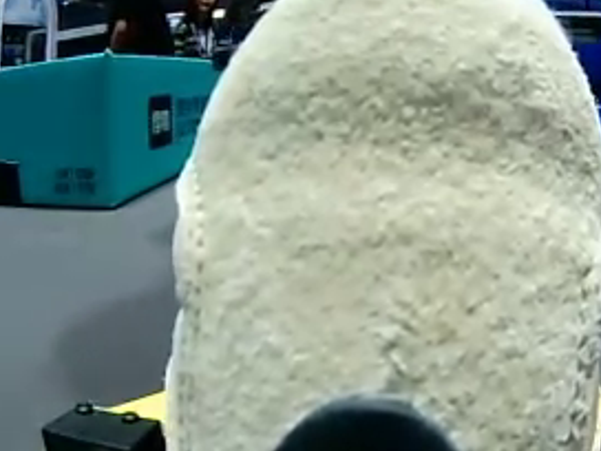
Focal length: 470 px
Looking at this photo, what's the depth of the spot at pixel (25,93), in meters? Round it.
around 0.39 m

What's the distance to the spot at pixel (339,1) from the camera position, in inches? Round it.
around 2 in

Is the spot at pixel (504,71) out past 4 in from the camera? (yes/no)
no

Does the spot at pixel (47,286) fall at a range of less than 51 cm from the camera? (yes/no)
yes

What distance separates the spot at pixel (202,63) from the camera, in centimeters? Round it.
around 57 cm

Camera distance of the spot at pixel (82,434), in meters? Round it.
around 0.07 m

